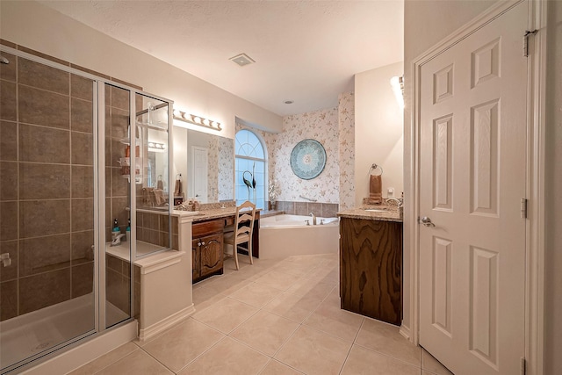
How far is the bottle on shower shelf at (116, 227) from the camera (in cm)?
186.0
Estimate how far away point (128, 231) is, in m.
1.868
